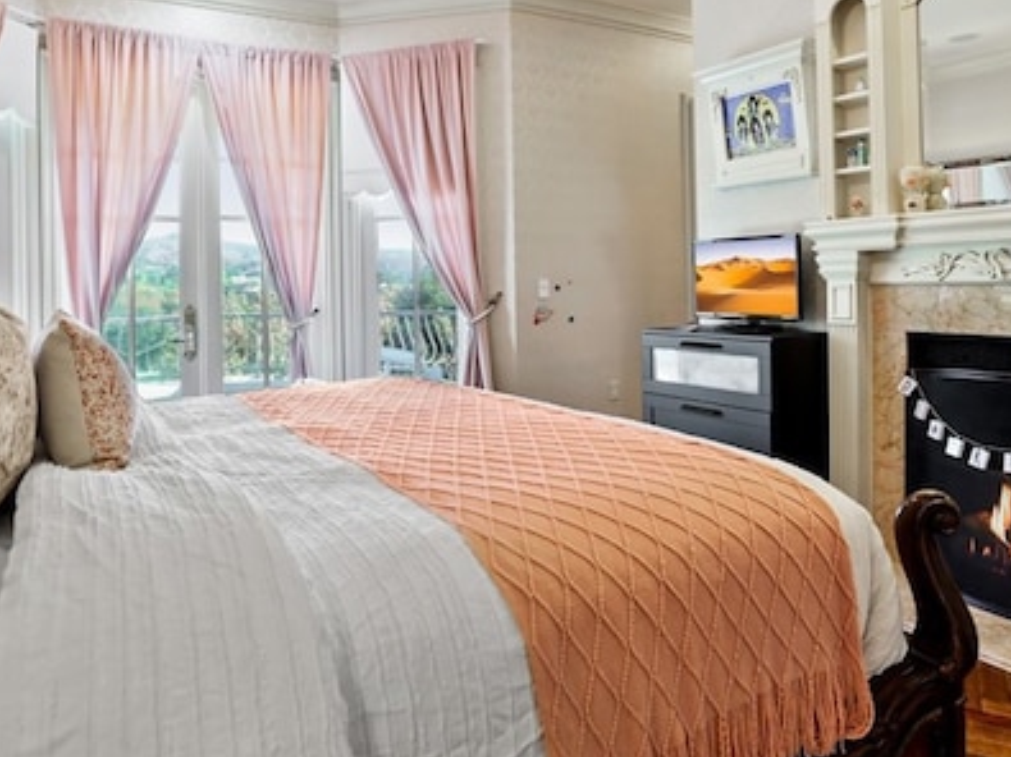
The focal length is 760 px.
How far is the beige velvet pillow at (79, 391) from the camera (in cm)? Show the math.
Edges: (68, 316), (67, 467)
Physical size ≈ 29.1 cm
Size in pixels = √((68 − 67)² + (467 − 316)²) = 151 px
Depth = focal length × physical size ÷ size in pixels = 760 × 29.1 ÷ 151 = 146.5 cm
